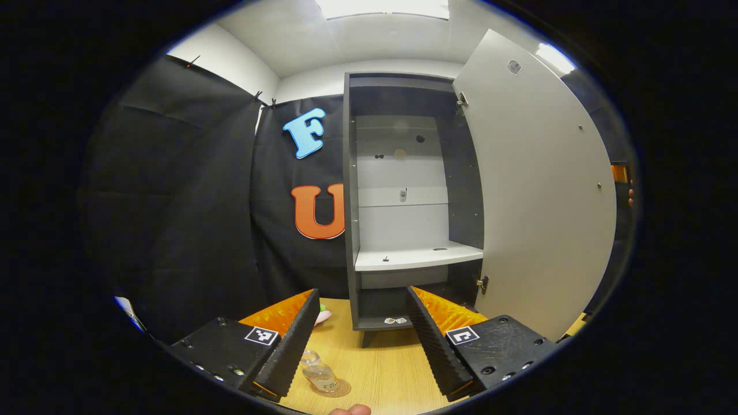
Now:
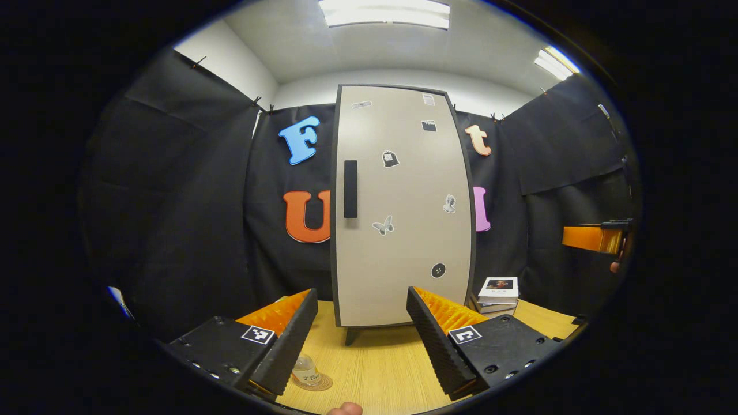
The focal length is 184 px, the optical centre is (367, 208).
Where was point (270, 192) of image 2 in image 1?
[277, 188]
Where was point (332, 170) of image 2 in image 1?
[342, 163]
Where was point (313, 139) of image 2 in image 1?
[320, 131]
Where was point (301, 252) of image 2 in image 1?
[313, 250]
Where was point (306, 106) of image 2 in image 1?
[310, 99]
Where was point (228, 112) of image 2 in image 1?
[228, 109]
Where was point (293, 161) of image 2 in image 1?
[299, 155]
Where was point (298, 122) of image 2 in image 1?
[303, 115]
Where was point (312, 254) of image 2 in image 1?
[325, 251]
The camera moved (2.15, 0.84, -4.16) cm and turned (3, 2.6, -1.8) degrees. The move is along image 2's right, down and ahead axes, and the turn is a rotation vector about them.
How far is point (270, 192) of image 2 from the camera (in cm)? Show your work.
In image 1: (277, 188)
Lens distortion: too large to triangulate
Estimated depth ≈ 88.5 cm
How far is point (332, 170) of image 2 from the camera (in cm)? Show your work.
In image 1: (342, 163)
Lens distortion: too large to triangulate
Estimated depth ≈ 44.0 cm
